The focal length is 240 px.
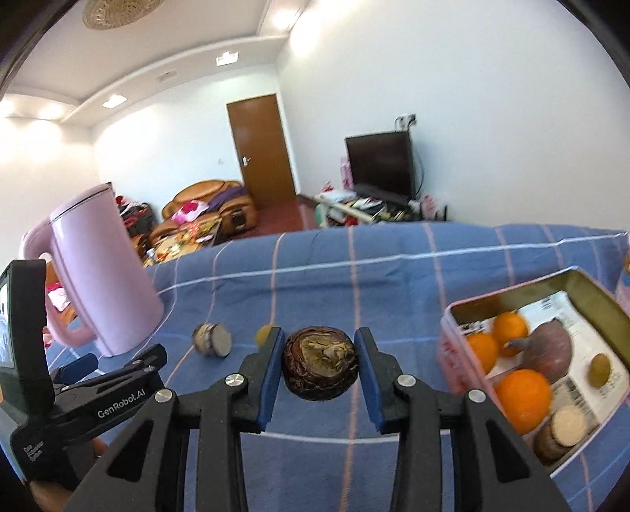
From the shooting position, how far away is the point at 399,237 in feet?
0.816

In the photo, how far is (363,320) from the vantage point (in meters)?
0.226

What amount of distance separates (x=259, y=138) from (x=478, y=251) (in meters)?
4.263

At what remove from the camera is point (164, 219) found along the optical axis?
3229 mm

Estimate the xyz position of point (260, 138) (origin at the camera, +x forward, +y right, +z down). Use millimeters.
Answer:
(3636, -983, -2296)

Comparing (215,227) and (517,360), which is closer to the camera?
(517,360)

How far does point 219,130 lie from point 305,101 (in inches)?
65.54

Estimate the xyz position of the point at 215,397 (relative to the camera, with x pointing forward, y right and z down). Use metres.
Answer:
(0.067, -0.034, 0.042)

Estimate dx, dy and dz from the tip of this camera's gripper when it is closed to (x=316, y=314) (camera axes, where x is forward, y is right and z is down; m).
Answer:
(0.111, -0.002, 0.006)

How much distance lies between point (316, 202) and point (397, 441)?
3684 mm

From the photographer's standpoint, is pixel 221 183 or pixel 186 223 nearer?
pixel 186 223

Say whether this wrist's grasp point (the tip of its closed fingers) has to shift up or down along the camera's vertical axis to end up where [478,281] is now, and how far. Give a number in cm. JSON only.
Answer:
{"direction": "up", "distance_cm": 2.7}

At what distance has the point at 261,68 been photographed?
3087 mm

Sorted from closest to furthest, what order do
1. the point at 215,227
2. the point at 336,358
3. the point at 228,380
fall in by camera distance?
the point at 228,380, the point at 336,358, the point at 215,227

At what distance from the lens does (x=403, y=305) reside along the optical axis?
22.3 cm

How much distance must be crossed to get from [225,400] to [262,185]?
4303mm

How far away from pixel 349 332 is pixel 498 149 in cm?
118.8

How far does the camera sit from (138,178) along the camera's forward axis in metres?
3.079

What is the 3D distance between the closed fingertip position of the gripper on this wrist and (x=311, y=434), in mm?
76

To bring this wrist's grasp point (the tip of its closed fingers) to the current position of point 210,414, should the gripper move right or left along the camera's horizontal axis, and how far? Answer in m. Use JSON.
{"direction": "left", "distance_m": 0.034}

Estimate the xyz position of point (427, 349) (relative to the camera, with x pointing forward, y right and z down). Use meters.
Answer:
(0.185, 0.093, 0.066)

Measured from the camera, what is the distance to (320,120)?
245.5cm

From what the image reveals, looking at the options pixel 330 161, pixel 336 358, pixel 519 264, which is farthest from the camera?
pixel 330 161

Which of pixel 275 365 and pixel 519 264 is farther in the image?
pixel 519 264

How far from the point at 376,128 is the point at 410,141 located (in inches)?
21.87

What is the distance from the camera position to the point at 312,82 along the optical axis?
2245 mm

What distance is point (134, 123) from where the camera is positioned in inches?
104.95
